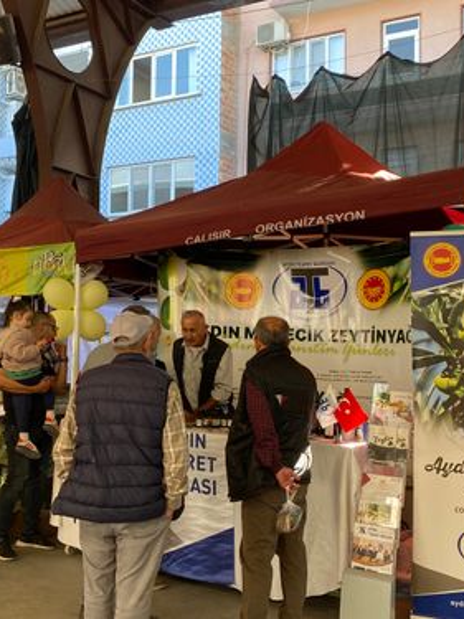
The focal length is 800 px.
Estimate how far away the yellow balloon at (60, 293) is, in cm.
608.6
